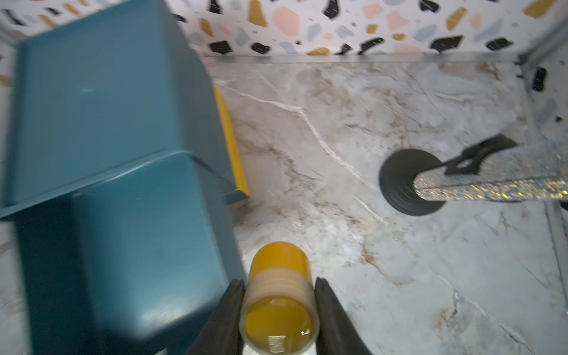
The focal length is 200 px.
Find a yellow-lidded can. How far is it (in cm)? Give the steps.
Pixel: (279, 324)
Endpoints: (244, 297), (315, 298)
Size in the image = √((315 − 244)² + (298 − 297)²) = 71 px
Physical size ≈ 2.8 cm
Depth = focal length × physical size ÷ size in the image = 200 × 2.8 ÷ 71 = 7.9 cm
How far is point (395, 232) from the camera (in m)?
0.340
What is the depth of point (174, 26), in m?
0.243
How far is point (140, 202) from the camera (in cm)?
24.1
